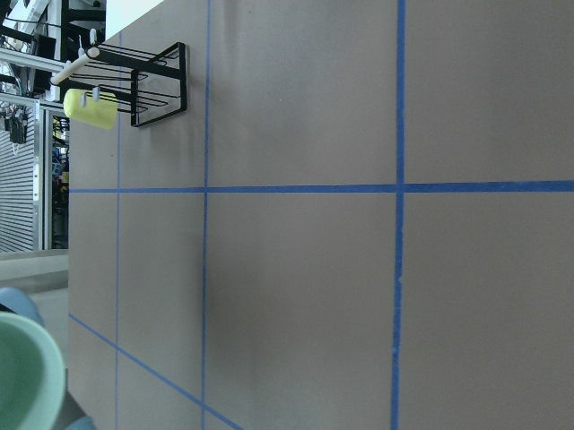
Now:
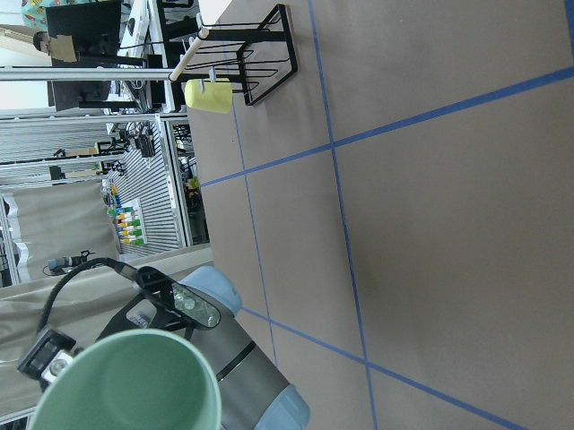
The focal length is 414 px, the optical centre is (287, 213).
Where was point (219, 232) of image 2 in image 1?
[79, 244]
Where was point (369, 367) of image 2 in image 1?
[205, 410]
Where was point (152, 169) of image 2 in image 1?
[19, 157]
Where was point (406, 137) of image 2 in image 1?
[269, 202]
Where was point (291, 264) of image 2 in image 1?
[148, 294]
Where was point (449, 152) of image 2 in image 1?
[300, 226]
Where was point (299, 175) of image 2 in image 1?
[170, 209]
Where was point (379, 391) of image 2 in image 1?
out of view
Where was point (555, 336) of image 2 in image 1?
[355, 404]
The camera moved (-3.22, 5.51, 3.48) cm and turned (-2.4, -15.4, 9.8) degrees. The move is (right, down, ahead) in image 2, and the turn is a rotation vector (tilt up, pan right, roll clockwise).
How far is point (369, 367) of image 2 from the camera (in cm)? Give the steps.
Same point in image 1: (205, 410)
Lens distortion: small
Without the rotation = (205, 410) rotated by (2.4, 15.4, -9.8) degrees = (350, 389)
Disparity in y = 389 - 367 = 22 px
Pixels from centre = 389 - 213 = 176 px
Depth = (focal length * move down - pixels from centre * move ahead) / disparity = (414 * 5.51 - 176 * 3.48) / 22 = (2281.14 - 612.48) / 22 = 1668.66 / 22 = 75.8 cm
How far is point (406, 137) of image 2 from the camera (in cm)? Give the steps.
Same point in image 1: (269, 202)
Lens distortion: small
Without the rotation = (269, 202) rotated by (2.4, 15.4, -9.8) degrees = (378, 178)
Disparity in y = 178 - 137 = 41 px
Pixels from centre = 178 - 213 = -35 px
Depth = (focal length * move down - pixels from centre * move ahead) / disparity = (414 * 5.51 - (-35) * 3.48) / 41 = (2281.14 - (-121.8)) / 41 = 2402.94 / 41 = 58.6 cm
